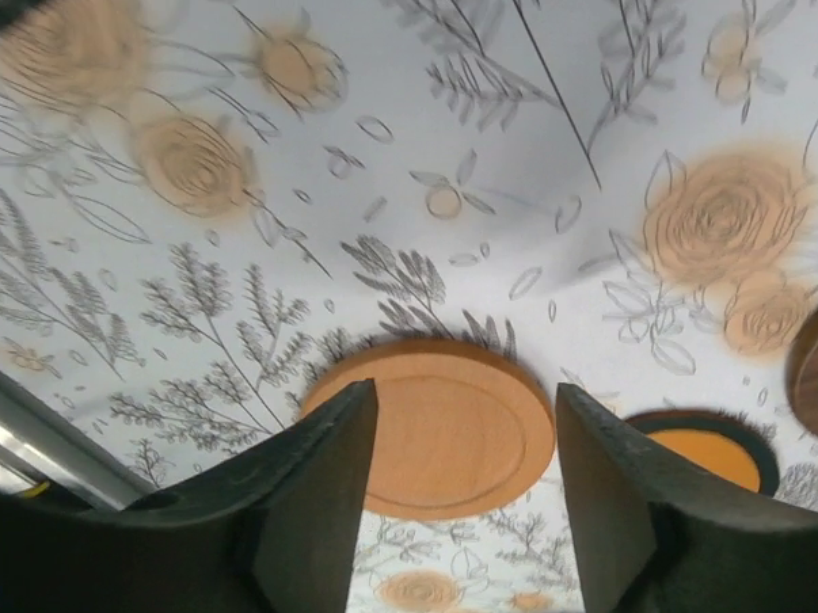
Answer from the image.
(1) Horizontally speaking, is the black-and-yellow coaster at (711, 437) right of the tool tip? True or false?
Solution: True.
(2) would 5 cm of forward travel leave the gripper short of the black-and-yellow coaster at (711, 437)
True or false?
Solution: False.
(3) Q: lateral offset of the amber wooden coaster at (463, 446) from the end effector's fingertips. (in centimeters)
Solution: left 0.1
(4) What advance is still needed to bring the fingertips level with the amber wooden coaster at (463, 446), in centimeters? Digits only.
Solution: 1.7
